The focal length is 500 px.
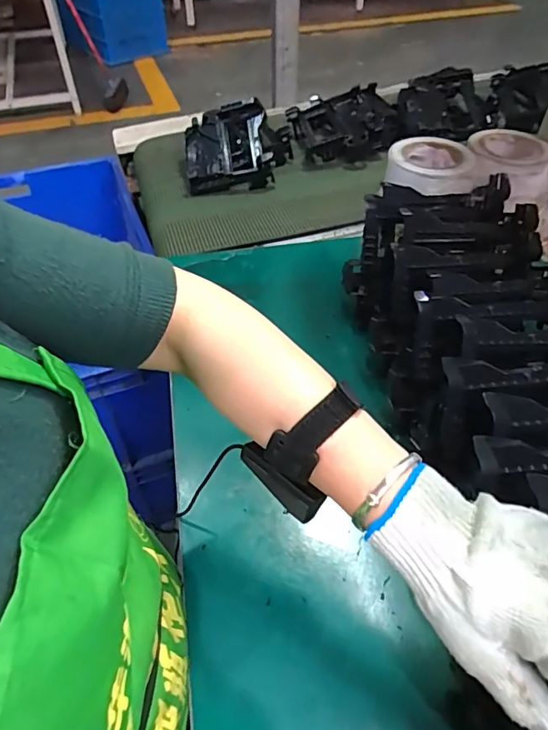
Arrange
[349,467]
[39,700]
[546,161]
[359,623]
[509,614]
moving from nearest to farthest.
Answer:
[39,700] < [509,614] < [349,467] < [359,623] < [546,161]

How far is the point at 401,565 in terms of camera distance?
0.30 metres

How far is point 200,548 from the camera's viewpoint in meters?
0.48

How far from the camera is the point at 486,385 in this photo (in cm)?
43.2

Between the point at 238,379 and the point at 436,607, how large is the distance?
178mm

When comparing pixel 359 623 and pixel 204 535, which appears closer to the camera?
pixel 359 623

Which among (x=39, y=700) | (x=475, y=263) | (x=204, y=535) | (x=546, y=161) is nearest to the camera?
(x=39, y=700)

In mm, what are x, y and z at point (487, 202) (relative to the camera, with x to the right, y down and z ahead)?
(264, -201, 615)

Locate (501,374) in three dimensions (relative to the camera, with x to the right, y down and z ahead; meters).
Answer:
(0.199, 0.009, 0.438)

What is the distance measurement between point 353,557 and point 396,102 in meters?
0.95

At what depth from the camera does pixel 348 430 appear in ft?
1.06

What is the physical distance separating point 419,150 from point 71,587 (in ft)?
2.26

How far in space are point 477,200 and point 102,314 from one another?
51.5 cm

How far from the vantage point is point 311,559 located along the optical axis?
474 millimetres

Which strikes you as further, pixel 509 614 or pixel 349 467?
pixel 349 467

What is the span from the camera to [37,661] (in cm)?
19.5

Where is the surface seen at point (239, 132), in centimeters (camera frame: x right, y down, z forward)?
(-6.7, -45.0, 95.9)

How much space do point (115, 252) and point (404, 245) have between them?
35.4cm

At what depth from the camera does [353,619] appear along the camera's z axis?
0.44 meters

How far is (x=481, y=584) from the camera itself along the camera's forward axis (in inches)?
10.54

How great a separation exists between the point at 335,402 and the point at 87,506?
163 millimetres

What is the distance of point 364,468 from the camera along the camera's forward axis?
0.31m

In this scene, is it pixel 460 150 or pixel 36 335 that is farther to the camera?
pixel 460 150
